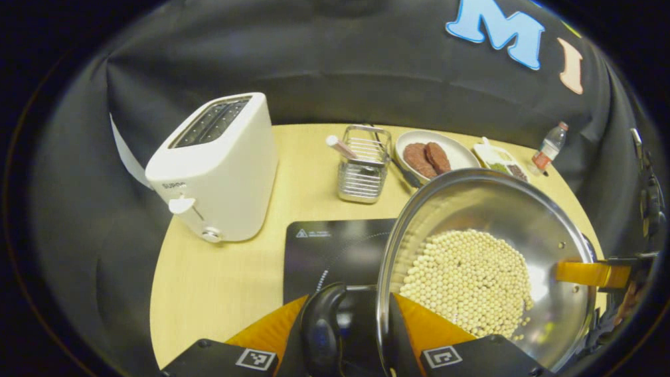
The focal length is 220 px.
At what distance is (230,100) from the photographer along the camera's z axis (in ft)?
1.063

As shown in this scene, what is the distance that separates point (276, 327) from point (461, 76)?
662 mm

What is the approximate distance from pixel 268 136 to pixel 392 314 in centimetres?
35.6

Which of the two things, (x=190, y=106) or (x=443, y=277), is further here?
(x=190, y=106)

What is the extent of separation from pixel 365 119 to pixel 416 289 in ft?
1.661

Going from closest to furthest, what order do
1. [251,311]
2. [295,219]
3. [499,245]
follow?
[499,245], [251,311], [295,219]

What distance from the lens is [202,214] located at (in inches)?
9.21

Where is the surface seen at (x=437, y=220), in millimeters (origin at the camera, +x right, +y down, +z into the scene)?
(110, 37, 208)

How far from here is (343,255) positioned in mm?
253

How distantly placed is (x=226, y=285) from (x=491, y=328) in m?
0.348

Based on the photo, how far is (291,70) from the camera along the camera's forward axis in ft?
1.394

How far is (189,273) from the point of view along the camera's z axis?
25.8 cm

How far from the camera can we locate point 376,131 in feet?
1.229

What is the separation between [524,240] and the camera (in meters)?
0.190

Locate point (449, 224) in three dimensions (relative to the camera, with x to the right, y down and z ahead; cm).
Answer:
(13.1, 4.5, 21.6)

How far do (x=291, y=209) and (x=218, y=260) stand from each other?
0.525 ft

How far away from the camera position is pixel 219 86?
1.400 feet

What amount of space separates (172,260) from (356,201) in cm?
36.2

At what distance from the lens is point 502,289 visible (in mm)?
158

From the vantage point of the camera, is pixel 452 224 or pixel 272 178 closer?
pixel 452 224

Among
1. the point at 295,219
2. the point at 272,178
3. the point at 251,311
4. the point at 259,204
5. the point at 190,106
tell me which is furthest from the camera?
the point at 190,106

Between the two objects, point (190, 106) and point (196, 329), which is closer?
point (196, 329)

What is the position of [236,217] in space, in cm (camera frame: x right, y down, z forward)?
(-13.2, 4.1, 25.9)
